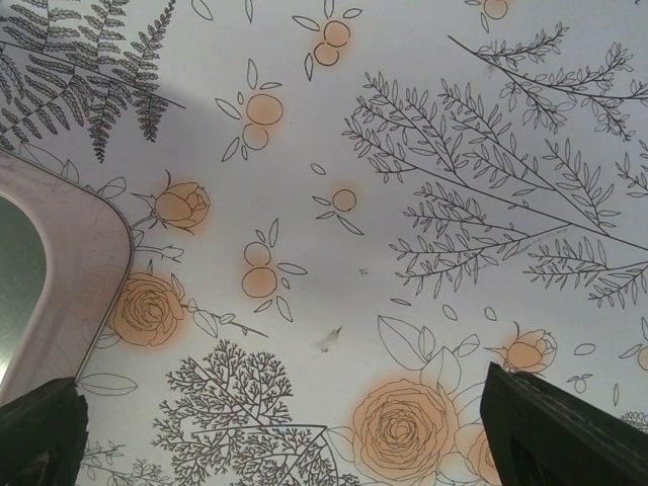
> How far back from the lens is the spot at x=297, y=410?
about 16.0 cm
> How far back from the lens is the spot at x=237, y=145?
about 15.3 cm
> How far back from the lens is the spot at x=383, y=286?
about 16.2 cm
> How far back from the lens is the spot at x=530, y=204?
about 16.7 cm
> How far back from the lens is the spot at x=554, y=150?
about 16.7 cm
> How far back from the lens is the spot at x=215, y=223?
about 15.3 cm
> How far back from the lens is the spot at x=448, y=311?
about 16.5 cm
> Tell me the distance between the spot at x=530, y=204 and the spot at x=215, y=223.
about 11.6 cm
